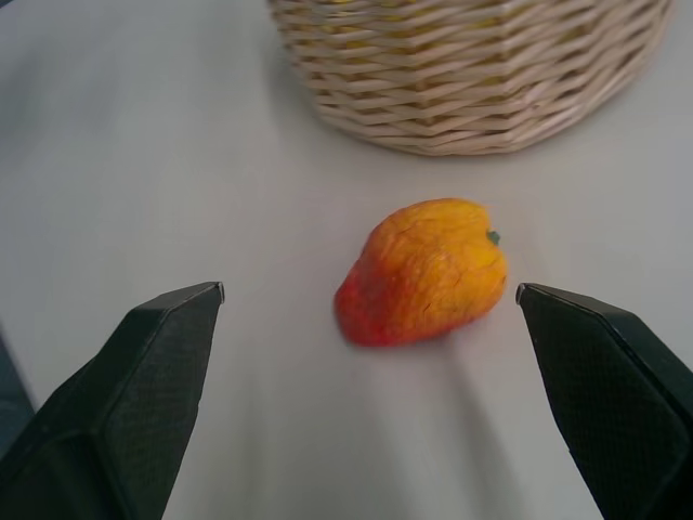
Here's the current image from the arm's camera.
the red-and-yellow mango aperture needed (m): 0.07
